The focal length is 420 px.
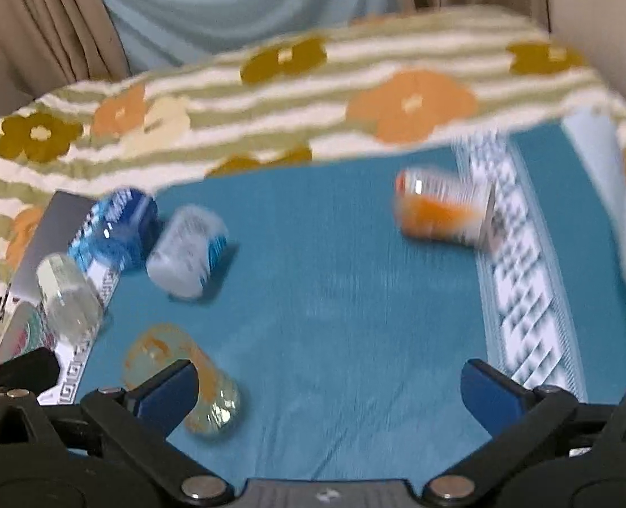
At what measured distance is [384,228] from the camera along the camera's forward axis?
0.403 meters

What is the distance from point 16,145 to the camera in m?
1.093

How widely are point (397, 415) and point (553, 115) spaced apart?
0.661 m

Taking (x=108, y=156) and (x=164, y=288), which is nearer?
(x=164, y=288)

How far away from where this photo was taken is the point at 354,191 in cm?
45.0

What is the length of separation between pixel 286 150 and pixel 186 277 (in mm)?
538

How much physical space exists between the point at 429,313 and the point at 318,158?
531 millimetres

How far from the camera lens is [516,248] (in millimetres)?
345

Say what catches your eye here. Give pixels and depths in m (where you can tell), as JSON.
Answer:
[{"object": "cloth", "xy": [349, 313], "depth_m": 0.351}, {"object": "cup", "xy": [211, 381]}]

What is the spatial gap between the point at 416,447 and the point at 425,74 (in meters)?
0.868

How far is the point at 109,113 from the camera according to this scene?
126.0 cm

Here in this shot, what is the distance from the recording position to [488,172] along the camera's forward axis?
0.413 meters

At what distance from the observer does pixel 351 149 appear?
2.628ft

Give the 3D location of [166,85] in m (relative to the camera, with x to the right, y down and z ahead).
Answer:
(-0.467, -0.540, 1.212)

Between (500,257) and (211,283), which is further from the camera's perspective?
(211,283)

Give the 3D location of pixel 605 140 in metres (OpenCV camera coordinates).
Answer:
(0.306, -0.123, 0.354)

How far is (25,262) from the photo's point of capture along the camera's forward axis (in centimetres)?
68.8

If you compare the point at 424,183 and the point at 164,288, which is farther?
the point at 164,288
